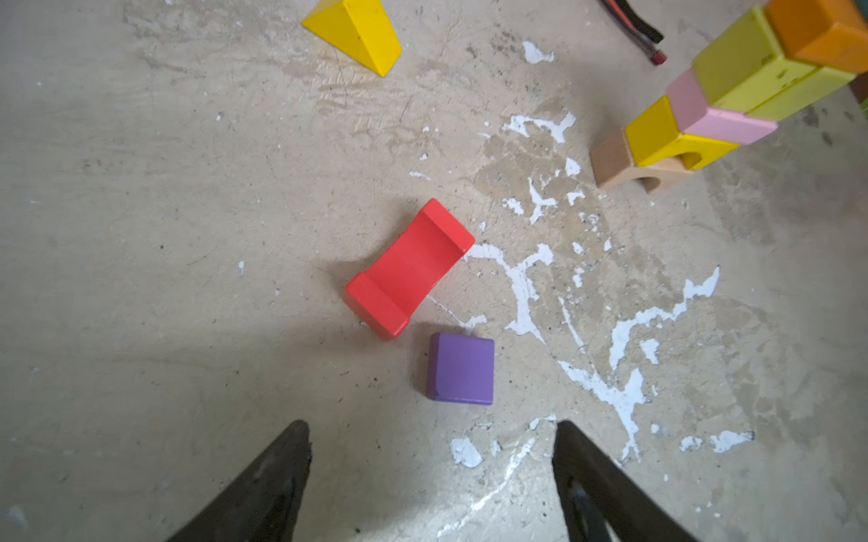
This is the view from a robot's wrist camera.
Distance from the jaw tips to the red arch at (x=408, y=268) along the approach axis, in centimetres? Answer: Looks like 7.6 cm.
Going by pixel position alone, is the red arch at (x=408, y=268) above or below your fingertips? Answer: In the image, the red arch at (x=408, y=268) is above the fingertips.
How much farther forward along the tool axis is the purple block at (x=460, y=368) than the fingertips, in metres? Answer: 0.048 m from the fingertips.
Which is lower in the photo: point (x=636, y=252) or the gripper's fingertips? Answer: The gripper's fingertips are lower in the photo.
